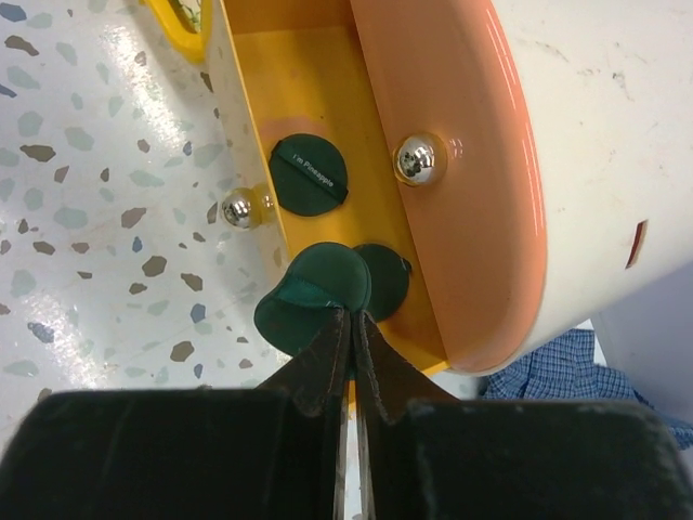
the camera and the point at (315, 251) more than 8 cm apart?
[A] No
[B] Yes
B

